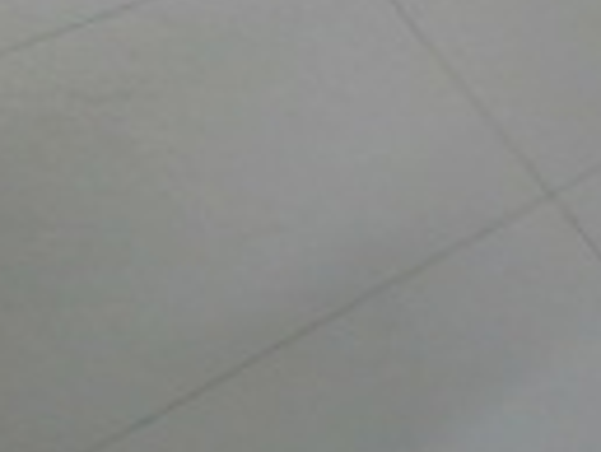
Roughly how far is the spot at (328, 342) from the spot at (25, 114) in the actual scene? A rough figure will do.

about 3 in

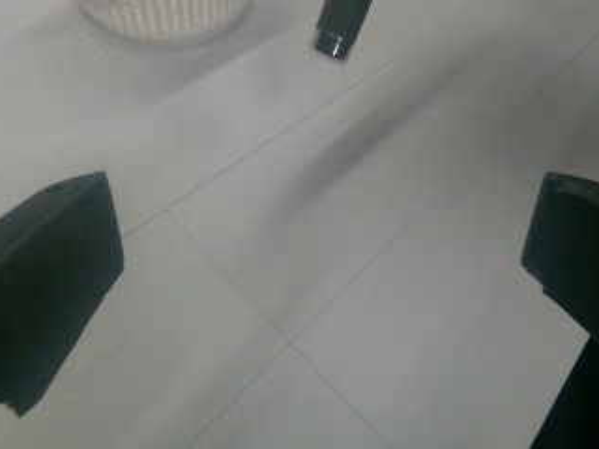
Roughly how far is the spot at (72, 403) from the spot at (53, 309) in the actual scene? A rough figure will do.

about 5 in

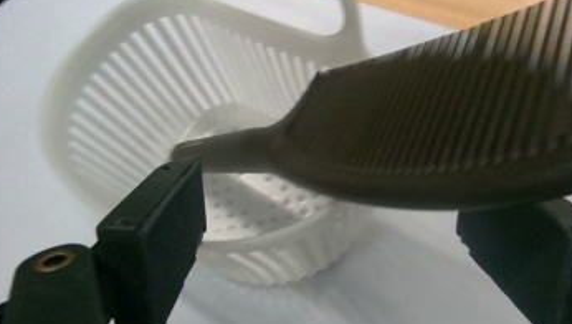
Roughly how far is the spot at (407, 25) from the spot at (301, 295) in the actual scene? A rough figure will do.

about 8 in

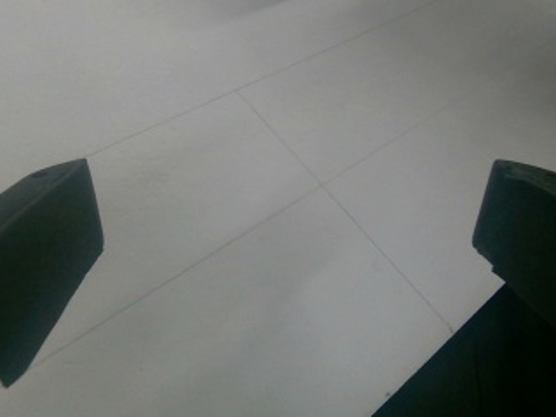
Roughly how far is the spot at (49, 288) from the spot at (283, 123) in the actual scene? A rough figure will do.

about 8 in

